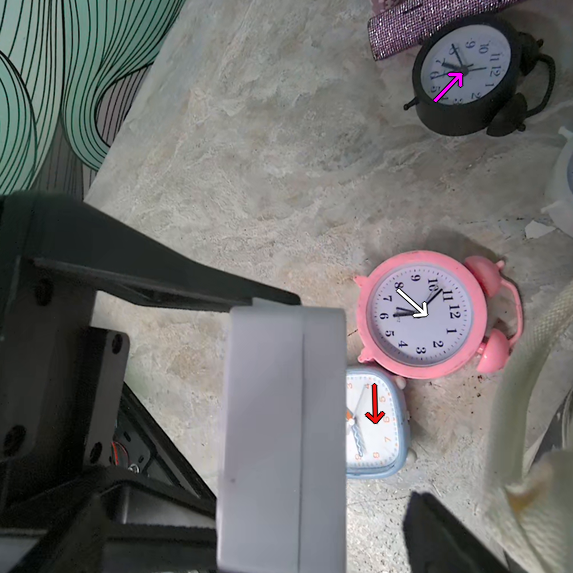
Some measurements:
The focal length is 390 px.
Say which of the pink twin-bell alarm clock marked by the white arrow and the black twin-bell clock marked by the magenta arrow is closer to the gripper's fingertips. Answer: the pink twin-bell alarm clock
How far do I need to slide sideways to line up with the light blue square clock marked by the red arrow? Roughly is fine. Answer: right 12 cm
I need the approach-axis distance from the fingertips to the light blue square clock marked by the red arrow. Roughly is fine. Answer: 21 cm
